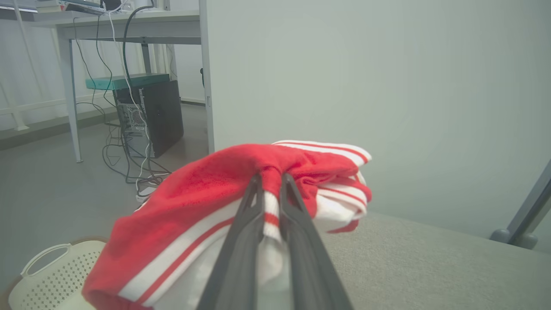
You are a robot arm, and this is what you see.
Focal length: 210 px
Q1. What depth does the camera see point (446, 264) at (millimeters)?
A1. I'd say 305 mm.

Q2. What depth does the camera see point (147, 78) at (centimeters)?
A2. About 133.6 cm from the camera.

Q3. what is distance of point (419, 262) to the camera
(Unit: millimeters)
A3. Roughly 306 mm.

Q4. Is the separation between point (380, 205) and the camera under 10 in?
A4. No

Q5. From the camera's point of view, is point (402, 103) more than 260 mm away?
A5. Yes

